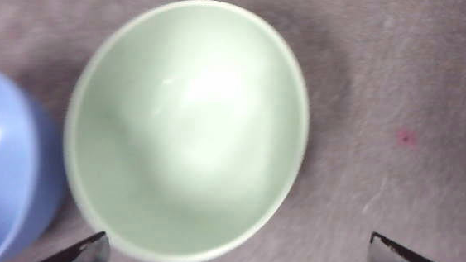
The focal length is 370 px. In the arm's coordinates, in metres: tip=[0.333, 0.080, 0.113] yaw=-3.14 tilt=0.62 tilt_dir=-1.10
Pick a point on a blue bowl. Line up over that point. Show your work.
Blue bowl: pixel (17, 173)
Spot straight below the gripper: (288, 239)
Error right in the image ~ -0.211 m
Error up in the image ~ 0.048 m
Image right, in the arm's axes = (cos(yaw), sin(yaw)) = (cos(-3.14), sin(-3.14)) = (-1.000, -0.002)
Image up, in the arm's axes = (-sin(yaw), cos(yaw)) = (0.002, -1.000)
Move = error right * image right + error up * image up = -0.211 * (-1.000, -0.002) + 0.048 * (0.002, -1.000) = (0.211, -0.048) m
Target = tip + move = (0.333, 0.080) + (0.211, -0.048) = (0.544, 0.032) m
Distance to move = sqrt(0.211**2 + (-0.048)**2) = 0.216 m
Lined up already (within 0.02 m)? 0.216 >= 0.02, so no
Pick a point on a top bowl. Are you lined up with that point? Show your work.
Top bowl: pixel (187, 123)
Spot straight below the gripper: (288, 239)
Error right in the image ~ -0.065 m
Error up in the image ~ 0.075 m
Image right, in the arm's axes = (cos(yaw), sin(yaw)) = (cos(-3.14), sin(-3.14)) = (-1.000, -0.002)
Image up, in the arm's axes = (-sin(yaw), cos(yaw)) = (0.002, -1.000)
Move = error right * image right + error up * image up = -0.065 * (-1.000, -0.002) + 0.075 * (0.002, -1.000) = (0.065, -0.075) m
Target = tip + move = (0.333, 0.080) + (0.065, -0.075) = (0.398, 0.005) m
Distance to move = sqrt(0.065**2 + (-0.075)**2) = 0.099 m
Lined up (within 0.02 m)? 0.099 >= 0.02, so no
